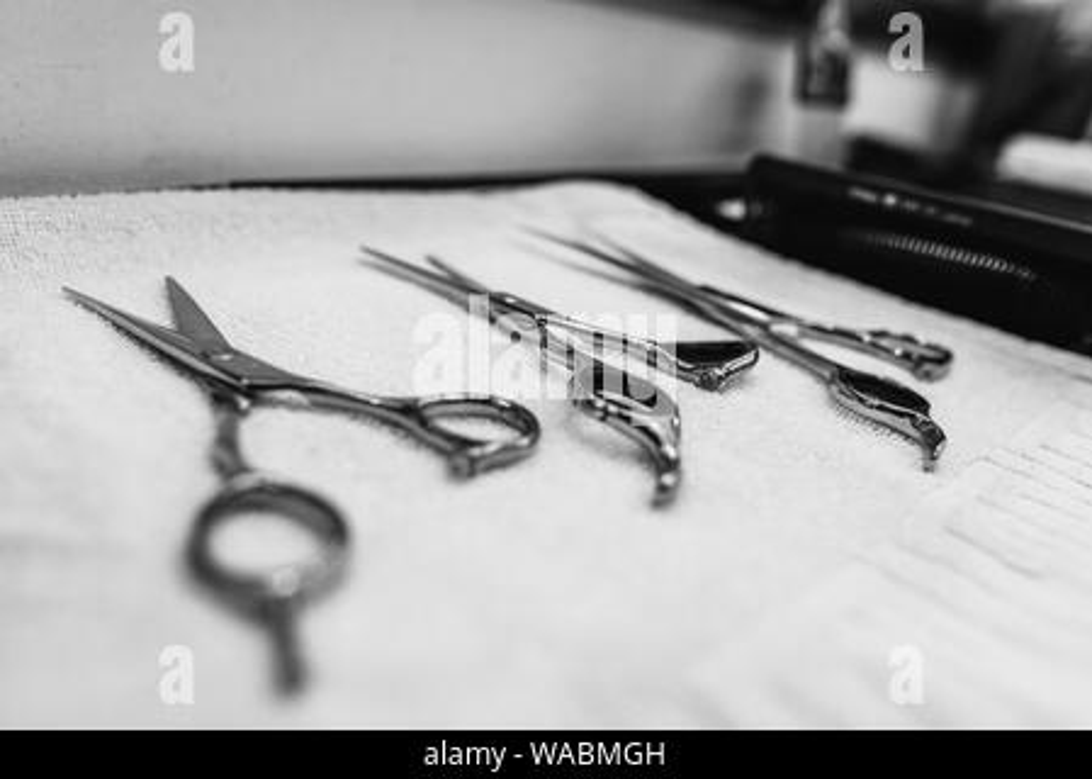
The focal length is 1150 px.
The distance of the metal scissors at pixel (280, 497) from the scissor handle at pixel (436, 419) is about 7.0 centimeters.
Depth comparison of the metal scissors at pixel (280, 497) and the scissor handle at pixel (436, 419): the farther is the scissor handle.
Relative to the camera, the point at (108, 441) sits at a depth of 32.1 centimeters.
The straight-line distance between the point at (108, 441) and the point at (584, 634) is 14.5 centimeters.
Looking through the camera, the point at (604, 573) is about 30.2 centimeters away.
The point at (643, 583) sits 30.0 centimeters from the camera.
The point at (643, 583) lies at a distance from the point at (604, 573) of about 1.0 centimeters.
